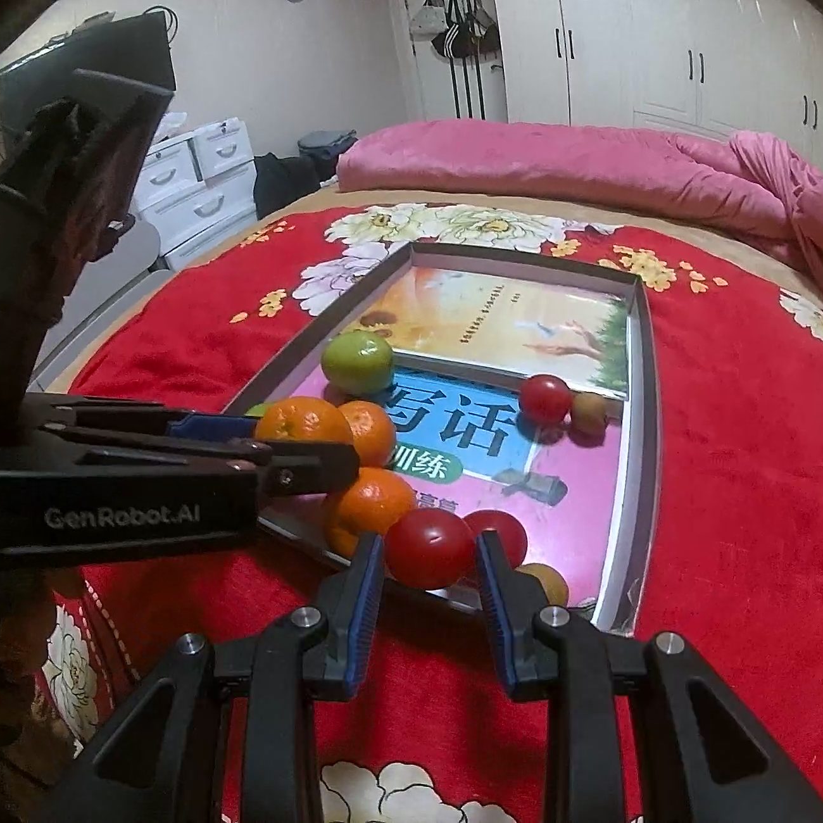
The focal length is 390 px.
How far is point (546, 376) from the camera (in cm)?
20.4
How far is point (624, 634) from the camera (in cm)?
10.9
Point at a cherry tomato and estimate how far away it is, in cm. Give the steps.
Pixel: (430, 547)
Edges: (429, 508), (429, 589)
Size in the image = 589 − 508 = 81 px
Actual size ≈ 2.7 cm
Distance from the camera = focal length × actual size ÷ size in the image = 390 × 2.7 ÷ 81 = 13.0 cm
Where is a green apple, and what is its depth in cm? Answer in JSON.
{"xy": [357, 361], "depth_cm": 22.1}
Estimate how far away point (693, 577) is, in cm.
14.2
